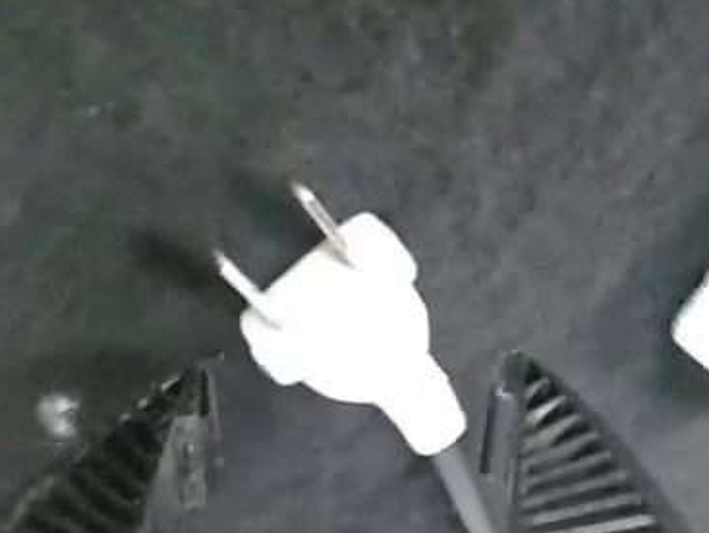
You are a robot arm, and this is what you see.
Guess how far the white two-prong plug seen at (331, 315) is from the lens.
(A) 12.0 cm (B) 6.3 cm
A
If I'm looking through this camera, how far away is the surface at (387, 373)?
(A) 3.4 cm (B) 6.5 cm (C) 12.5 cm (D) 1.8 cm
C
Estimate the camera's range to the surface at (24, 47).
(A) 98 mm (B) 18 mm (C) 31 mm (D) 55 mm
A
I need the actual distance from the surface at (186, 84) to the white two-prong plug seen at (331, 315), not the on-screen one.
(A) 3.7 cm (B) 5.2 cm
A
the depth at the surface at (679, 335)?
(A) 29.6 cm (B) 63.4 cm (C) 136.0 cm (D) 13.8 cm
D
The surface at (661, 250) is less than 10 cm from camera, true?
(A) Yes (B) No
B
